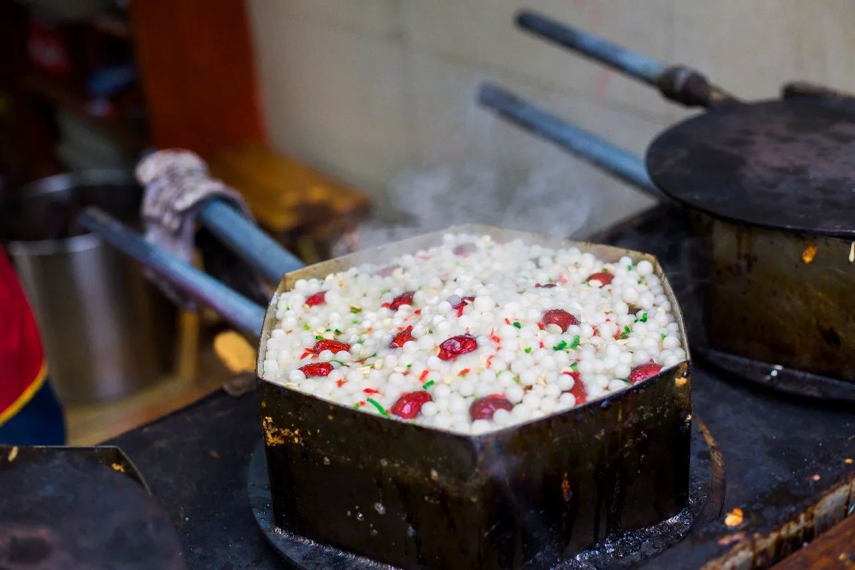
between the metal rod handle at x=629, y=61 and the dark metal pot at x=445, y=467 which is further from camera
the metal rod handle
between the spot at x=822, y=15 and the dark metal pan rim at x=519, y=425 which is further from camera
the spot at x=822, y=15
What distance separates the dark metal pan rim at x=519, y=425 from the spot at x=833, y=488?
23.7cm
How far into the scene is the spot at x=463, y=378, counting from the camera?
91.3cm
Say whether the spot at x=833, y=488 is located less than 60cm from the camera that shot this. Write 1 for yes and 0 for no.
0
